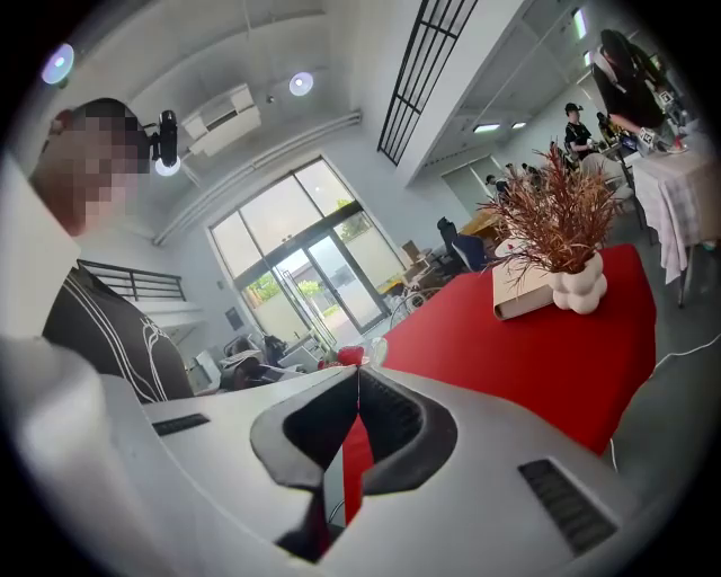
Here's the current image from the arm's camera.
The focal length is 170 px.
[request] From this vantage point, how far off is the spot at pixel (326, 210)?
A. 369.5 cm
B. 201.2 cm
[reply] A
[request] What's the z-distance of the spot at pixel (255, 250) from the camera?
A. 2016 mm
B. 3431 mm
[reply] B
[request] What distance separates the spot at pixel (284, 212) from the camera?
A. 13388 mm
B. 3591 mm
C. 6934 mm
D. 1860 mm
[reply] B
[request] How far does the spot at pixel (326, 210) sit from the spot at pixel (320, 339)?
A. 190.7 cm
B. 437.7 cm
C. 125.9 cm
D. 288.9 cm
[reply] D
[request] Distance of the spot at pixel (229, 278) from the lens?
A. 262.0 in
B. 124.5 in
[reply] B
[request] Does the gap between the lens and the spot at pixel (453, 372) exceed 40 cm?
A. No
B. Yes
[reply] A
